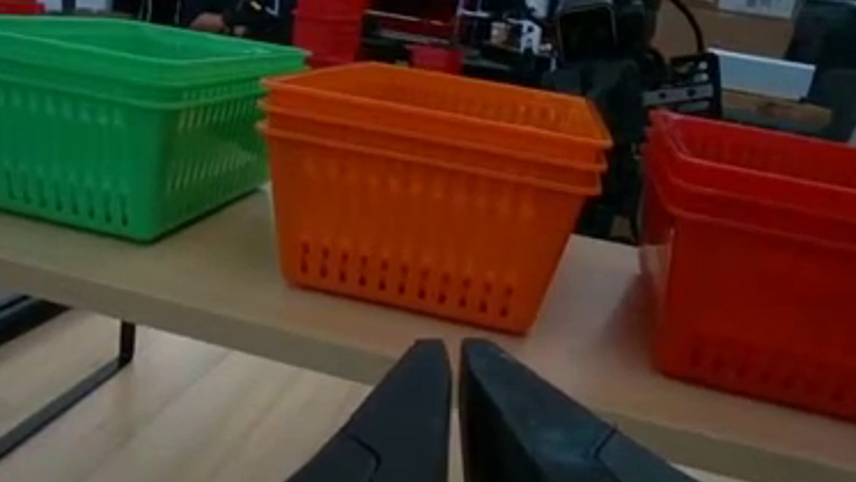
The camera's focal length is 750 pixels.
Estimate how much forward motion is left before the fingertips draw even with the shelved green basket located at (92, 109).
approximately 16.5 centimeters
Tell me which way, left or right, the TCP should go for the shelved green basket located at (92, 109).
left
